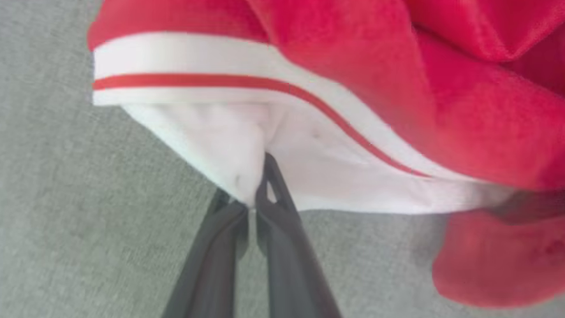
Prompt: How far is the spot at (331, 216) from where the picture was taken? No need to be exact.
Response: around 13 centimetres

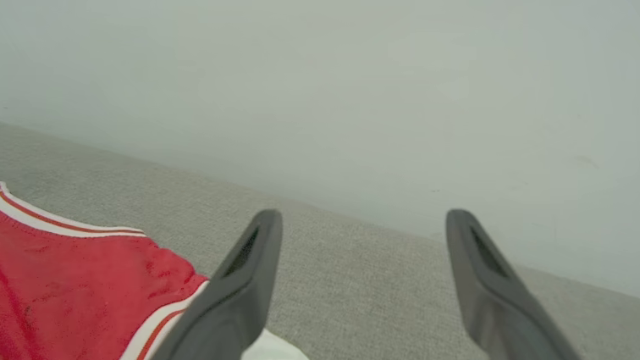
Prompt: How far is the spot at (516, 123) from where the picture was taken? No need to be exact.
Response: around 48 centimetres

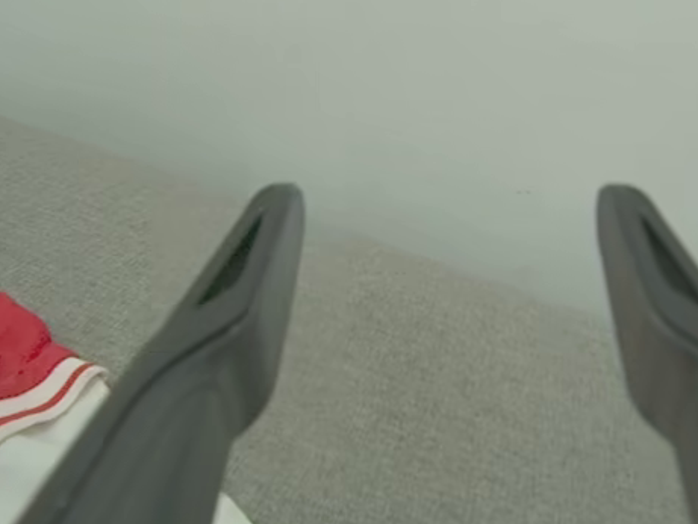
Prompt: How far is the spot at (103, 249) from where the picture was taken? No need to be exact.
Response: around 35 centimetres

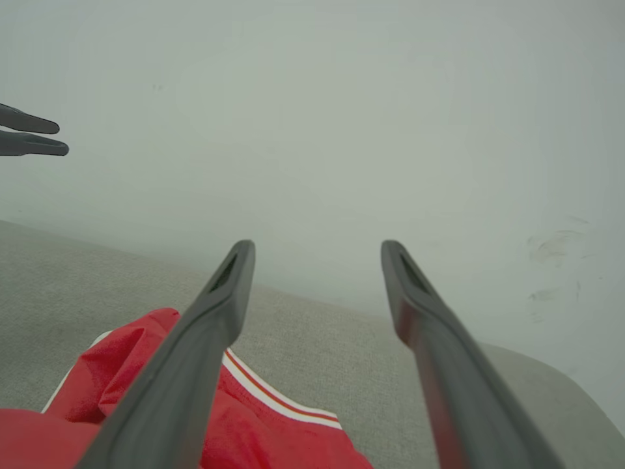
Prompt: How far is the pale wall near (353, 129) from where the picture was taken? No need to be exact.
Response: around 53 centimetres

